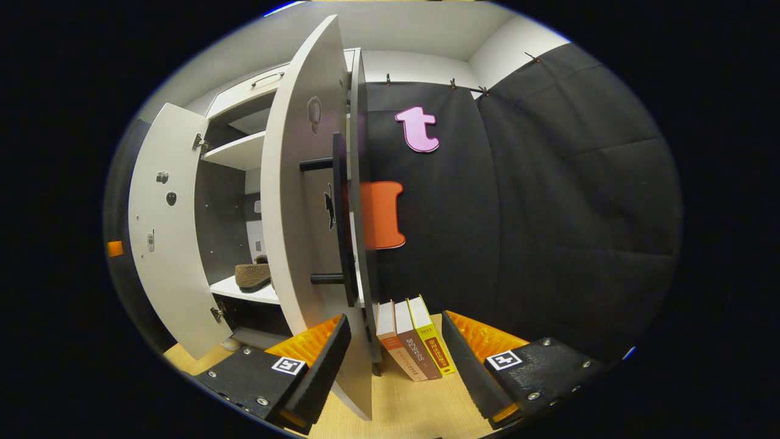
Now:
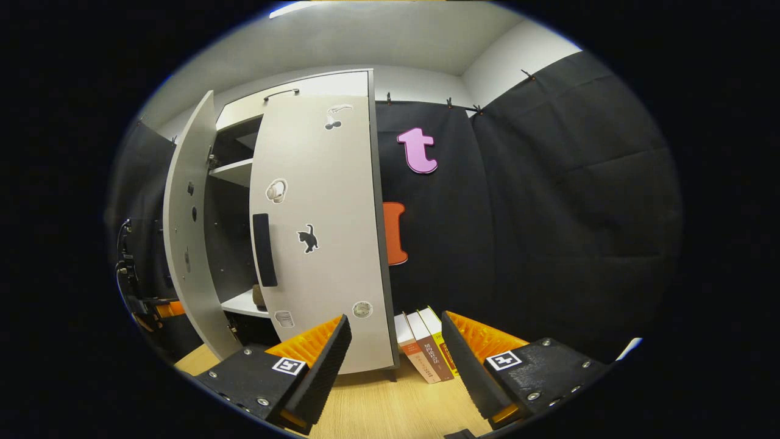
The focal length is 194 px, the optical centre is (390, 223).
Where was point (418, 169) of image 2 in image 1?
[418, 148]
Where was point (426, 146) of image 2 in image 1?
[427, 125]
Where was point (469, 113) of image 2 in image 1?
[475, 95]
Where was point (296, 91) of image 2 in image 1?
[281, 74]
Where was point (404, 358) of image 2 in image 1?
[385, 353]
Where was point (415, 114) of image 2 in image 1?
[415, 94]
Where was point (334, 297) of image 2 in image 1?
hidden
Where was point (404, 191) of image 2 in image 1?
[402, 170]
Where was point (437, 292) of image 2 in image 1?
[433, 281]
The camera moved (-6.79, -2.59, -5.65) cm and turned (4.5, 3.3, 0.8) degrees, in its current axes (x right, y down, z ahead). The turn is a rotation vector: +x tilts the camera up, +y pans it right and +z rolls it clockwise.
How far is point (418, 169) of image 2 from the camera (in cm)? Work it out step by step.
Match in image 1: (418, 148)
Lens distortion: too large to triangulate
Depth: about 97.9 cm
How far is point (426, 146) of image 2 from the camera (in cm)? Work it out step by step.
Match in image 1: (427, 125)
Lens distortion: too large to triangulate
Depth: about 102.2 cm
